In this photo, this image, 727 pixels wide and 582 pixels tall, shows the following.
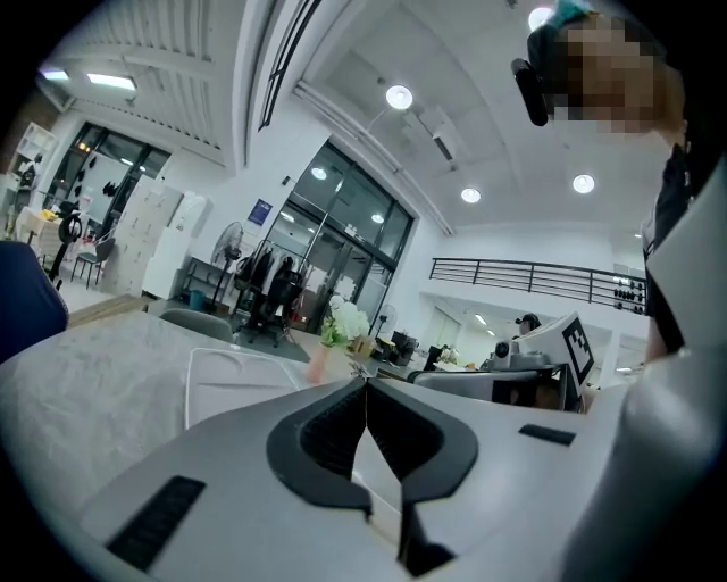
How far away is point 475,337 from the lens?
5235mm

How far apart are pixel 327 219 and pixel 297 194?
0.866 metres

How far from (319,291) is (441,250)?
4037 millimetres

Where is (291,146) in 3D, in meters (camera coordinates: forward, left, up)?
(2.737, 1.449, 3.003)

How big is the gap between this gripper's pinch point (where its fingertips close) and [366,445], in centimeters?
35.9

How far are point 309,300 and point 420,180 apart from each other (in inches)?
170.16

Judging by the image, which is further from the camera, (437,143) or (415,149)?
(415,149)

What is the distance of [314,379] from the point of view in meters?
0.506

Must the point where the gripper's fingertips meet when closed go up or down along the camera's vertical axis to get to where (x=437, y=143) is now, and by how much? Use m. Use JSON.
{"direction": "up", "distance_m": 3.037}

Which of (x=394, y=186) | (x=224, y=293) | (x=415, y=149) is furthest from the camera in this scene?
(x=394, y=186)

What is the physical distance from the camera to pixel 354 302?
14.659 feet

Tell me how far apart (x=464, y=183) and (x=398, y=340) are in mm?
4419

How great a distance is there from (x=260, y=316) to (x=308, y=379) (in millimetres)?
2081

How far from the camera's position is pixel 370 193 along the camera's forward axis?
434.4 cm

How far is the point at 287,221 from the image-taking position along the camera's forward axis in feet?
10.701

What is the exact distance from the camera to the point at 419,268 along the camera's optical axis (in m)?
5.067

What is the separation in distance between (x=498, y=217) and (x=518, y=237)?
776 mm

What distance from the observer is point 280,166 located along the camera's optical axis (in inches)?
107.26

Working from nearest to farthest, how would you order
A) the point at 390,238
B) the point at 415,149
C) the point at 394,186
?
the point at 415,149, the point at 394,186, the point at 390,238

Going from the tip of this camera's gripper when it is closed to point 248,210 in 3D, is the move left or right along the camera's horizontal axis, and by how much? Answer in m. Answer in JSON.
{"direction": "left", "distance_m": 2.043}

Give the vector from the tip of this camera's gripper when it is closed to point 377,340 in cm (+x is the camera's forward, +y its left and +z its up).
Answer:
(410.9, -38.9, -117.2)

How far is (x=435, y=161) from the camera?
3.399 m

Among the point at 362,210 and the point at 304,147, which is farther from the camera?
the point at 362,210

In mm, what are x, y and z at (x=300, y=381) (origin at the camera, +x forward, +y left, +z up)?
(485, 193, -281)

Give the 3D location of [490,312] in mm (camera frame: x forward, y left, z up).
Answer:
(3935, -3419, -535)

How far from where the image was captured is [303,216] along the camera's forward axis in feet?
11.259

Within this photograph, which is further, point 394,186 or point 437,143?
point 394,186
